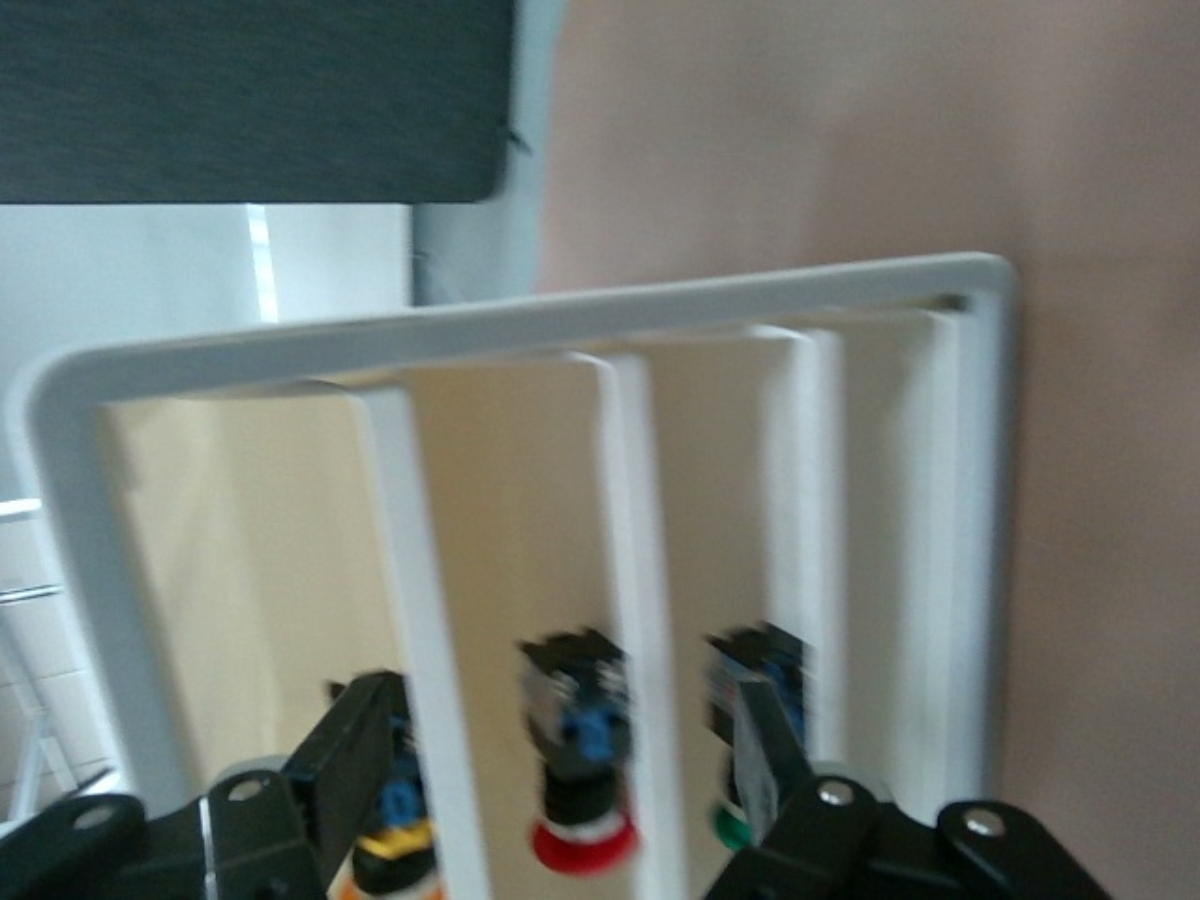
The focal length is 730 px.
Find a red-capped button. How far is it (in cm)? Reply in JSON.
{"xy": [578, 827], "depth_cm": 24.9}
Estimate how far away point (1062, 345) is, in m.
0.25
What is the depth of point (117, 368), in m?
0.14
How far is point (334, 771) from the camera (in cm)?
12.3
